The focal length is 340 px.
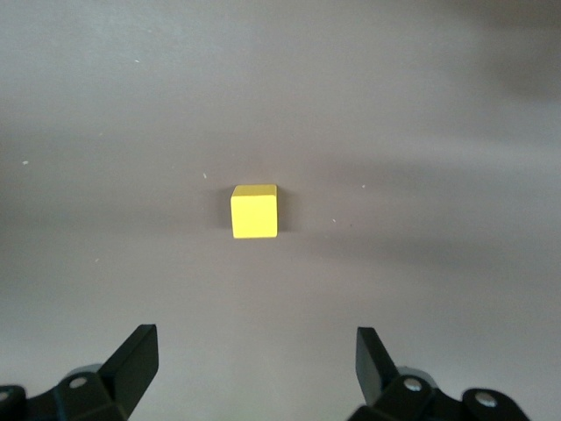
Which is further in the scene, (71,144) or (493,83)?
(71,144)

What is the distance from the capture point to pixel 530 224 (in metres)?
0.419

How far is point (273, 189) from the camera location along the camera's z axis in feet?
1.279

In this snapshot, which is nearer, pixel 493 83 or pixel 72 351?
pixel 493 83

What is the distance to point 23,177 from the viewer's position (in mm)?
418

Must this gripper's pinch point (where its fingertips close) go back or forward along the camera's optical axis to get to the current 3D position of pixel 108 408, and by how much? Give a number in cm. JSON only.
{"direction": "back", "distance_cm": 7.3}

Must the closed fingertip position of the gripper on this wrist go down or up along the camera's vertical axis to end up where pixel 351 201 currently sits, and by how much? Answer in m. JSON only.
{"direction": "up", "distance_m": 0.073}

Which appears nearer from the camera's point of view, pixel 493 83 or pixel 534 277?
pixel 493 83

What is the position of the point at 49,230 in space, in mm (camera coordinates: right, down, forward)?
(-306, 24, 441)

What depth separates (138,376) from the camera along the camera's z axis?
130 mm

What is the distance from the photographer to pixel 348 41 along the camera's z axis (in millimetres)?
356

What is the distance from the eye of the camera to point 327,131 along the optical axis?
15.27 inches

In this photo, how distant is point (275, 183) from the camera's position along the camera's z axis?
16.19 inches

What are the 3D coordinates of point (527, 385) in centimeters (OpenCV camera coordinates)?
(36.6, 26.0, 50.4)

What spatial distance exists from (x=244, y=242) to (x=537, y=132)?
14.48 inches

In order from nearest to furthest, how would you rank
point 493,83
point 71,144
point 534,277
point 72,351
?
point 493,83 → point 71,144 → point 534,277 → point 72,351

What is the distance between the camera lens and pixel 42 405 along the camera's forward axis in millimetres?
102

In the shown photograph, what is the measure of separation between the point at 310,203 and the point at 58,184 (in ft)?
1.035

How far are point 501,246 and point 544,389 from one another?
260mm

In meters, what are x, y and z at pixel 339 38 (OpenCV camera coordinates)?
(0.060, -0.183, 0.355)

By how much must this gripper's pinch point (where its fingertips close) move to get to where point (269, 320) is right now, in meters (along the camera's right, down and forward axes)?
(-0.008, 0.094, 0.315)

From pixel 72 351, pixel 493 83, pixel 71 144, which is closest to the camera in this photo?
pixel 493 83

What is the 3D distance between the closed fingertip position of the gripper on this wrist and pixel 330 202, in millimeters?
272

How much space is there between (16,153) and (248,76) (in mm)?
298

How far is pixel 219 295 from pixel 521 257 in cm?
40.1

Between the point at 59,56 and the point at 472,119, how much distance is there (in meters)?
0.463

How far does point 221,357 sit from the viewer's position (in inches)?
19.85
